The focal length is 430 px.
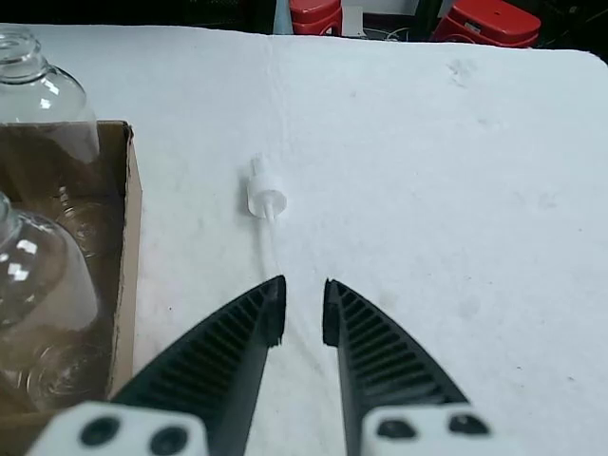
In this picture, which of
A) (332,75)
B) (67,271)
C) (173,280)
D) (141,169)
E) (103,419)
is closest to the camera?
(103,419)

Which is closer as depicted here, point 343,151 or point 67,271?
point 67,271

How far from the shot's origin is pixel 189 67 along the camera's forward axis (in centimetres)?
38.2

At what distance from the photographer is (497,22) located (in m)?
1.572

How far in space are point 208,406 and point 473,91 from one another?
1.355 feet

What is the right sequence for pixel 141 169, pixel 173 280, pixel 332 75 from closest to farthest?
1. pixel 173 280
2. pixel 141 169
3. pixel 332 75

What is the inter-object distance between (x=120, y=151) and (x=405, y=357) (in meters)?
0.212

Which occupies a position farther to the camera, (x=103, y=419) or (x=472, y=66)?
(x=472, y=66)

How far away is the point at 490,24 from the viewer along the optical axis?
61.07 inches

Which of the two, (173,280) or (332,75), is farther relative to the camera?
(332,75)

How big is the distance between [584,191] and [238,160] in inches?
10.84

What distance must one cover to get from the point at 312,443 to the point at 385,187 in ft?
0.601

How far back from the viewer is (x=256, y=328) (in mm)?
114

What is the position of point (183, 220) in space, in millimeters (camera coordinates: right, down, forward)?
(-81, -5, 272)

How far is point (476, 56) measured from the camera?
463 mm

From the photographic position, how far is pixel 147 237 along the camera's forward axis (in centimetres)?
26.1

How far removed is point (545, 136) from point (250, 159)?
26.7 centimetres

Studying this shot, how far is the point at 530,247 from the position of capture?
30.0 centimetres

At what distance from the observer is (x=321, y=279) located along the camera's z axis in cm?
26.0

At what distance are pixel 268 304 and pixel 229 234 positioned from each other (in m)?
0.152

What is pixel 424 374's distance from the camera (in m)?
0.094

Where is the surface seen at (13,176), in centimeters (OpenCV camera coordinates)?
(-16.6, -2.9, 24.0)

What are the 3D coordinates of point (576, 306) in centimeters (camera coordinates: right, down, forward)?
(16.8, 5.0, 27.3)
